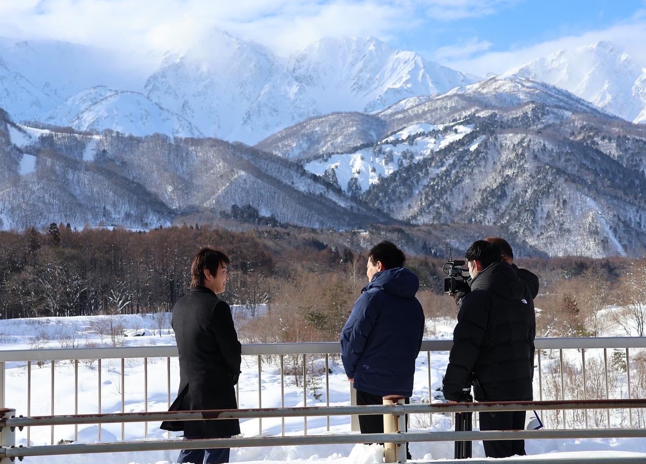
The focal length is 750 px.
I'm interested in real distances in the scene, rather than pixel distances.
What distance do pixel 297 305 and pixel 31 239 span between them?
142 ft

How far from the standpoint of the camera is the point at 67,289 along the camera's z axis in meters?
72.6

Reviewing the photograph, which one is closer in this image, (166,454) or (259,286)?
(166,454)

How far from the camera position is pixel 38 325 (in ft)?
187

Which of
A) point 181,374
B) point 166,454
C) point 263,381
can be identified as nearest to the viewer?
point 181,374

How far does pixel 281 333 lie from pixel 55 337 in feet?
61.6

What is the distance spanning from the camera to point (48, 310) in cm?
6926

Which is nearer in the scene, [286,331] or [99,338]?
[286,331]

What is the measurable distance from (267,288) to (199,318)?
68.6 m

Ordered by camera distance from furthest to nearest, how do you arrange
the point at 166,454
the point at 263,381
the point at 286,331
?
the point at 286,331
the point at 263,381
the point at 166,454

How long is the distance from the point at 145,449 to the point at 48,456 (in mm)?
2296

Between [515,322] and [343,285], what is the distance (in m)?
43.7

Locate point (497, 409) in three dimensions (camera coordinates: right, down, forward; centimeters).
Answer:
(96, 98, 412)

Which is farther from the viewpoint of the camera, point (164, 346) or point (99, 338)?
point (99, 338)

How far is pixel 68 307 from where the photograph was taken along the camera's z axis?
71100 mm

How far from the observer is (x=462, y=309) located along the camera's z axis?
490 cm

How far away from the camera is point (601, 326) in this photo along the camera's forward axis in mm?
40562

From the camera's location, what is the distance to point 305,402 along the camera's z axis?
19.0 ft

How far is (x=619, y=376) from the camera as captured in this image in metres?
25.7

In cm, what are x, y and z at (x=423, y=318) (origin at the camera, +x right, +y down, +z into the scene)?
(69, 59, 512)

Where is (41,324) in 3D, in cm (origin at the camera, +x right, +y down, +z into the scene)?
(-2113, 698, 5698)

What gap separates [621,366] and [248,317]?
36599mm

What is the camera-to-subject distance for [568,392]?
20.1 meters
